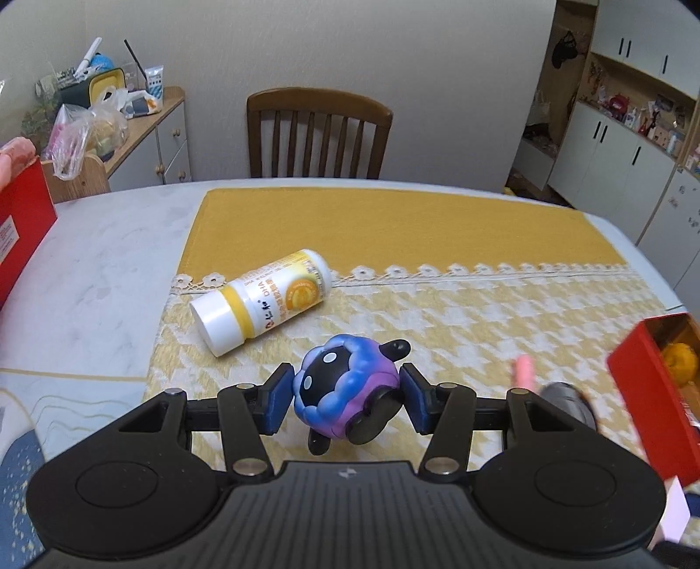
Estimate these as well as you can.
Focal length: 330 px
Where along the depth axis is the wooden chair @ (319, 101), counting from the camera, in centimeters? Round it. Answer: 86 centimeters.
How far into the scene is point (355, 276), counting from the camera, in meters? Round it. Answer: 0.31 meters.
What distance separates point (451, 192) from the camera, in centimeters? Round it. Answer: 47 centimeters.
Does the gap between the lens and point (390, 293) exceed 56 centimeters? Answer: No.
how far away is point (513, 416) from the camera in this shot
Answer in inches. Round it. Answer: 3 inches.
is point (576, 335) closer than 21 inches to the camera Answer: Yes.
